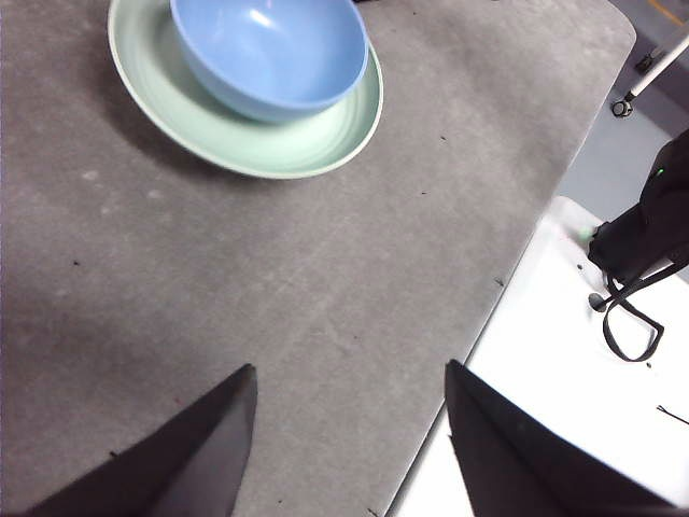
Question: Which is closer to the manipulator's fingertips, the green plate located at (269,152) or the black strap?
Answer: The green plate

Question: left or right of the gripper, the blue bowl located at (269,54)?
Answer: Left

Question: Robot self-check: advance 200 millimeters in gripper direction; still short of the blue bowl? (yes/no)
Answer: Yes

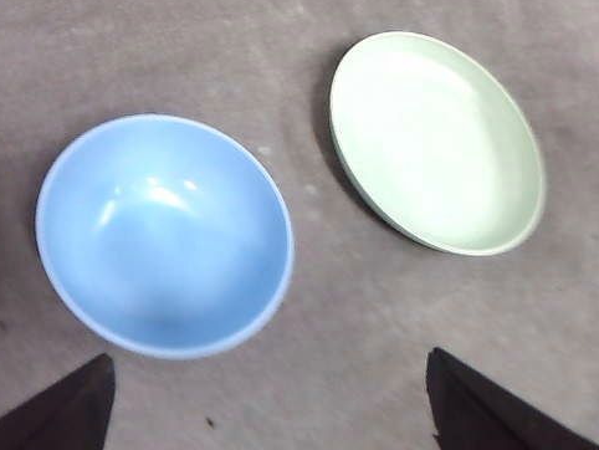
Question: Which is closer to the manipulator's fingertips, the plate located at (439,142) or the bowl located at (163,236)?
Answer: The bowl

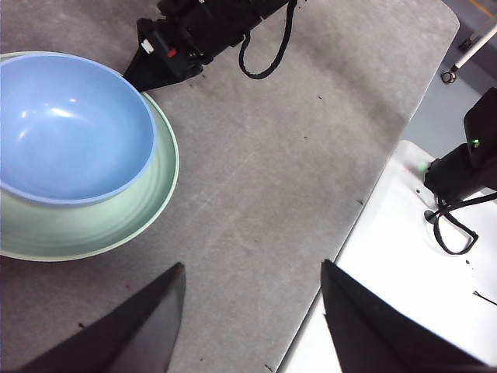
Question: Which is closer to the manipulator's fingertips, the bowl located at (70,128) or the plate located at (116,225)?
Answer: The plate

